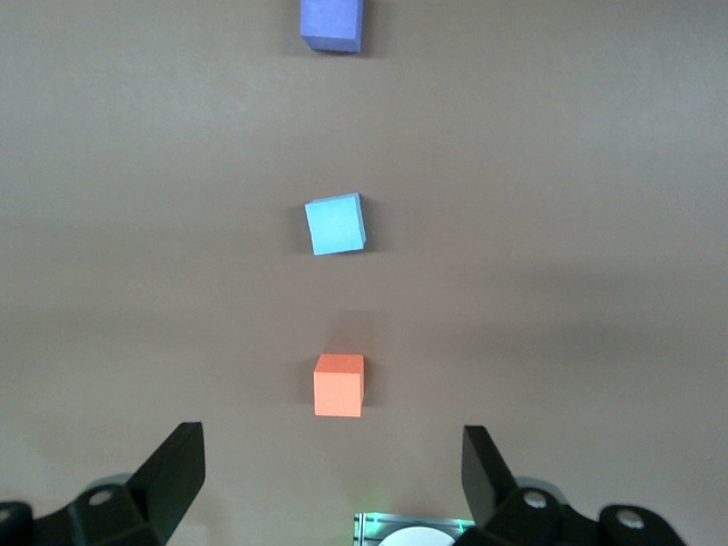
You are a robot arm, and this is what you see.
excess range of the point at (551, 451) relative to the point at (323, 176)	84 mm
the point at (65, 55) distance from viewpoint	536 mm
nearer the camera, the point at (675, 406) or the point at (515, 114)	the point at (515, 114)
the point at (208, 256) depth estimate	594 mm
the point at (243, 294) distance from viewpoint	605 mm
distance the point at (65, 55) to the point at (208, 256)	297 mm
